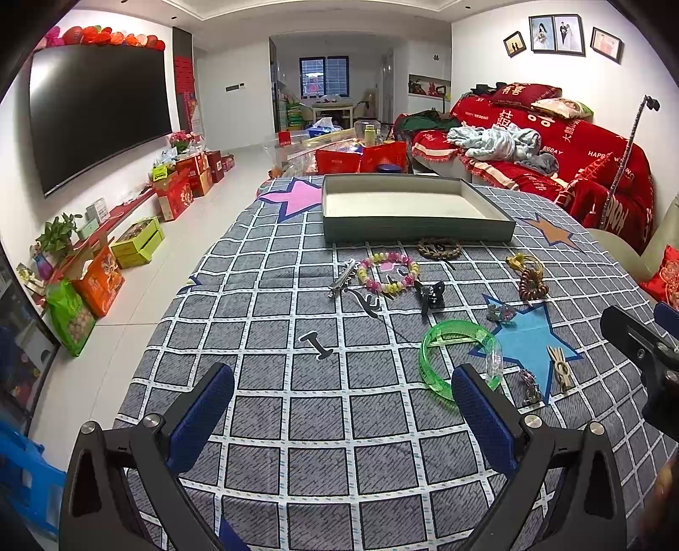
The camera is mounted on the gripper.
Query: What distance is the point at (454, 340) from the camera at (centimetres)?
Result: About 21.4 cm.
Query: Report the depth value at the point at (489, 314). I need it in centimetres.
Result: That's 23.0 cm.
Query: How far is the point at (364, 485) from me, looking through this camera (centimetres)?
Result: Approximately 12.7 cm.
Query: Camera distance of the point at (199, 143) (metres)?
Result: I'd say 2.170 m.
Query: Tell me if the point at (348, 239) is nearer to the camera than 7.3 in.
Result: no
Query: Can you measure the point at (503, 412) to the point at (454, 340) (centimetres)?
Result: Around 15.5 cm.
